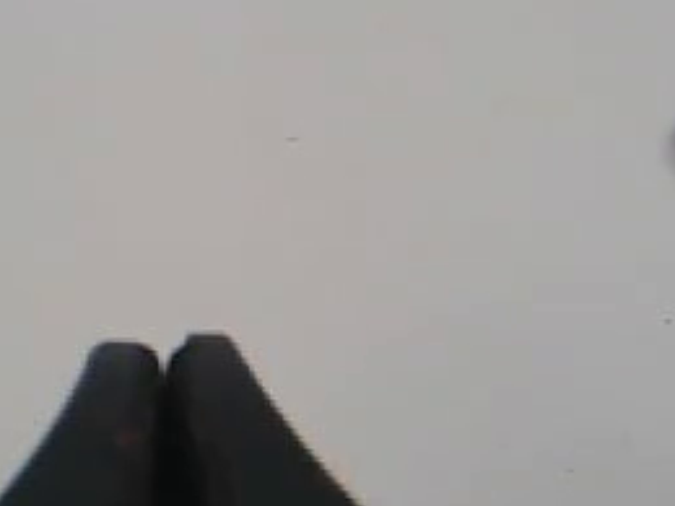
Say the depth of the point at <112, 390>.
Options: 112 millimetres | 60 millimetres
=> 112 millimetres
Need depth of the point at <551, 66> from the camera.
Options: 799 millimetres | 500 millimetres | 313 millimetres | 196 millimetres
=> 500 millimetres
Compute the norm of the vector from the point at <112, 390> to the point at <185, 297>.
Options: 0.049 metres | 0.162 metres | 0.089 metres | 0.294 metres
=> 0.294 metres
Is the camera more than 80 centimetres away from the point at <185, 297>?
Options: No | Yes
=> No
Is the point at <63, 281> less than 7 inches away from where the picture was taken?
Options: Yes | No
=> No
